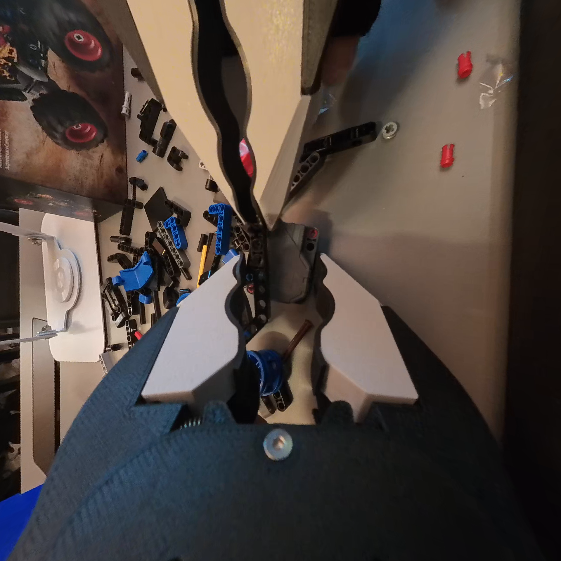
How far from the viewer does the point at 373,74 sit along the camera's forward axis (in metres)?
0.137

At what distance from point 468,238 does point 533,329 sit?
0.154 feet

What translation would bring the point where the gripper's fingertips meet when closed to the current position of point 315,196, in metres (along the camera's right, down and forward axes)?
(0.023, -0.040, 0.004)

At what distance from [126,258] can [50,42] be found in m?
0.196

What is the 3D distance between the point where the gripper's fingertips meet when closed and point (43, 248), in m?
0.434

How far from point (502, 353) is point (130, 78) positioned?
0.397 metres

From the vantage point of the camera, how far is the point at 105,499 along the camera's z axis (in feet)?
0.137

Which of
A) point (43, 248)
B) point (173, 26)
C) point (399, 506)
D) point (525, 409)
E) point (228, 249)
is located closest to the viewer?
point (399, 506)

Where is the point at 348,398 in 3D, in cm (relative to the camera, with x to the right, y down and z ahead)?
(1.9, 3.3, 6.5)

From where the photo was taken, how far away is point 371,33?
138mm

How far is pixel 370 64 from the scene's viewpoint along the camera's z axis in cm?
13.8

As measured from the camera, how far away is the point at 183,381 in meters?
0.065

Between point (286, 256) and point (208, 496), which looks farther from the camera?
point (286, 256)

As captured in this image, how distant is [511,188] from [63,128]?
335 millimetres

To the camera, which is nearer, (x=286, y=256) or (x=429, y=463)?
(x=429, y=463)

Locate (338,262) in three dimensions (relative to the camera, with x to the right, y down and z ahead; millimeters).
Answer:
(37, -11, 149)

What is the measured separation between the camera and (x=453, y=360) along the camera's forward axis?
0.120 meters

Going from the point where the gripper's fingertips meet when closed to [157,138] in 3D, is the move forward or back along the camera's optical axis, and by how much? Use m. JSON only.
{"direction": "forward", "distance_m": 0.084}

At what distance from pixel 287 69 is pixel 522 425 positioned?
0.164 metres

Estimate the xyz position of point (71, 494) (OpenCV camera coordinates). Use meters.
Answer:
(-0.040, 0.041, 0.045)

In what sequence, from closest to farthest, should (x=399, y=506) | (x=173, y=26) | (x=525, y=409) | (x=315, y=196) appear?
(x=399, y=506)
(x=173, y=26)
(x=525, y=409)
(x=315, y=196)

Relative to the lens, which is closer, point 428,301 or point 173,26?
point 173,26

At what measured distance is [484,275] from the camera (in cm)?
11.4

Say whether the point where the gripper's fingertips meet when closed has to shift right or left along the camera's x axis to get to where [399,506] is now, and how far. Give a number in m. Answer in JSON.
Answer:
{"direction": "right", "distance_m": 0.021}

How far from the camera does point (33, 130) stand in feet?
0.645

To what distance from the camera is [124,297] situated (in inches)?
10.60

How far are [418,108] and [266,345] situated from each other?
171 mm
